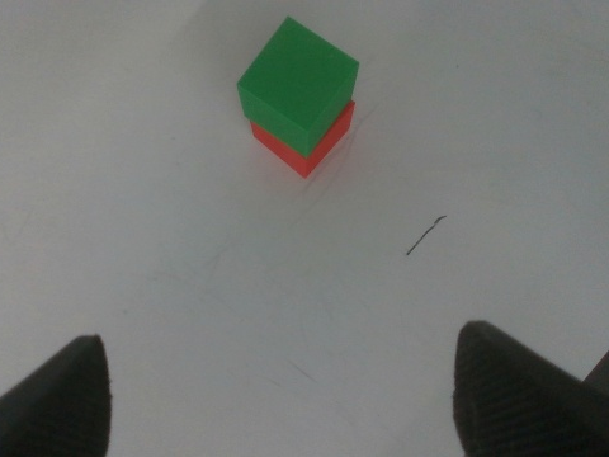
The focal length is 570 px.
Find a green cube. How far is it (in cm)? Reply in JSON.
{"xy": [296, 83], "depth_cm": 31.0}
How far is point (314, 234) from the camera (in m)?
0.403
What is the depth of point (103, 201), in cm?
42.2
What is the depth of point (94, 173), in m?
0.426
